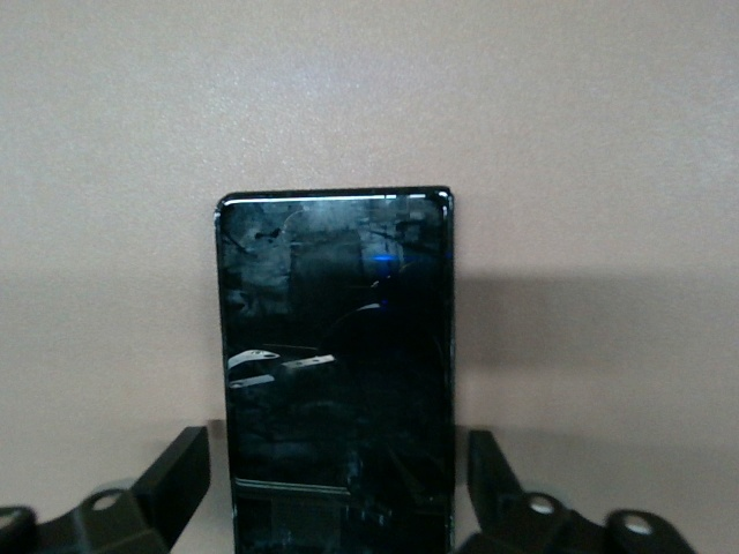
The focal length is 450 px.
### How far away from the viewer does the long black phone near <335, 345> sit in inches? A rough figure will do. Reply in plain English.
About 5 inches.

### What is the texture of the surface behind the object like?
It is a plain beige surface with a fine, slightly speckled grain.

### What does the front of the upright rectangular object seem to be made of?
It looks like smooth, glossy glass or a similar shiny material.

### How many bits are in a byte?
Eight bits

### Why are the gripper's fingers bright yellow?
The gripper's fingers are actually black, not yellow.

